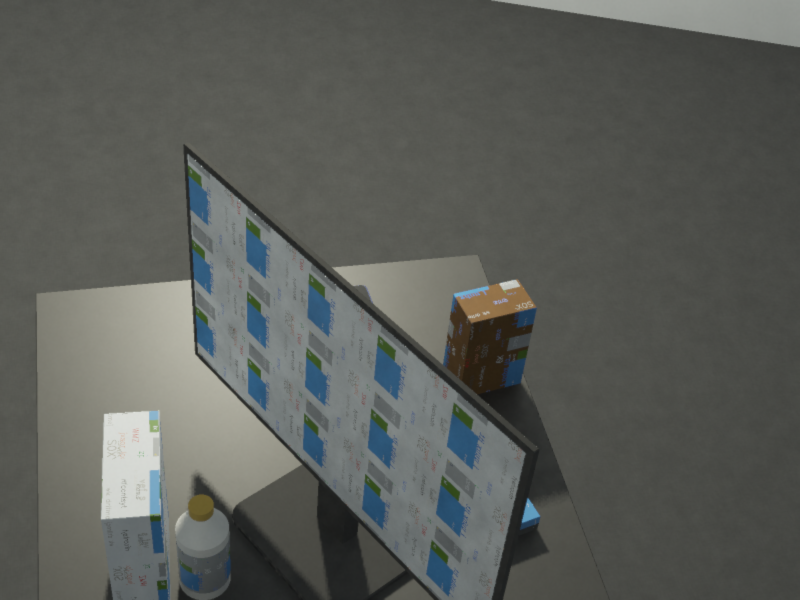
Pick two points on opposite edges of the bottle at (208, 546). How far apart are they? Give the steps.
Actual size ~ 6.2 cm
Edge pixels: (177, 549), (229, 545)
Size in the image = sqrt((229 - 177)**2 + (549 - 545)**2) = 52 px
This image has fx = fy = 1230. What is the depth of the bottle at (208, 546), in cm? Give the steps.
Distance from the camera = focal length * actual size / size in the image = 1230 * 6.2 / 52 = 146.7 cm
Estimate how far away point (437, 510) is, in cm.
135.0
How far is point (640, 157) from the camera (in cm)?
353.7
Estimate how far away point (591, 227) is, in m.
3.29
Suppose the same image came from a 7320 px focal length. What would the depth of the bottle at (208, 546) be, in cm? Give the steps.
Distance from the camera = focal length * actual size / size in the image = 7320 * 6.2 / 52 = 872.8 cm
